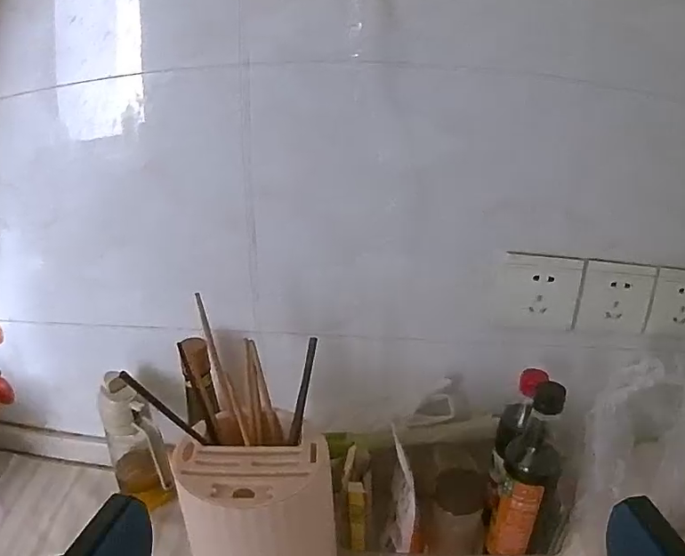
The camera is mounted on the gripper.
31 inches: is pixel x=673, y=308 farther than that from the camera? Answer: No.
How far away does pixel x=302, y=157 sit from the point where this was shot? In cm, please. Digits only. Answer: 54.0
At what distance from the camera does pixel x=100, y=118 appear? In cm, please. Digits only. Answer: 53.4
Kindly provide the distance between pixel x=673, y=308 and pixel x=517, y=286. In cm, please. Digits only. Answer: 20.2
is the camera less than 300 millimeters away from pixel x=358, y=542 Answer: No.
